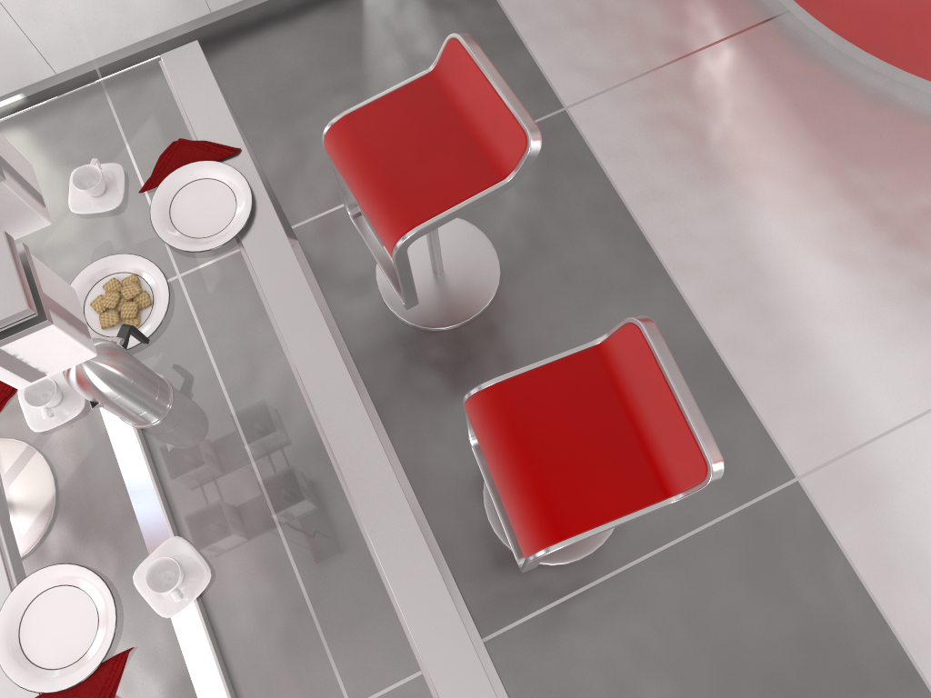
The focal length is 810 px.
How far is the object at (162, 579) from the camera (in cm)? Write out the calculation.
Endpoints: (175, 559), (175, 601)
Real size ≈ 7.3 cm
Size in pixels = 601 - 559 = 42 px
Distance = focal length × real size / size in pixels = 810 × 7.3 / 42 = 140.8 cm
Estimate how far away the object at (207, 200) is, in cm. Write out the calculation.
Endpoints: (151, 205), (252, 205)
Real size ≈ 21.3 cm
Size in pixels = 252 - 151 = 101 px
Distance = focal length × real size / size in pixels = 810 × 21.3 / 101 = 170.8 cm
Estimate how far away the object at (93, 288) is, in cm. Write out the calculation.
Endpoints: (71, 286), (168, 286)
Real size ≈ 19.5 cm
Size in pixels = 168 - 71 = 97 px
Distance = focal length × real size / size in pixels = 810 × 19.5 / 97 = 162.8 cm
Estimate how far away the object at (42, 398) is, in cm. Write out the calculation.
Endpoints: (32, 383), (53, 416)
Real size ≈ 7.4 cm
Size in pixels = √((53 - 32)² + (416 - 383)²) = 39 px
Distance = focal length × real size / size in pixels = 810 × 7.4 / 39 = 153.7 cm
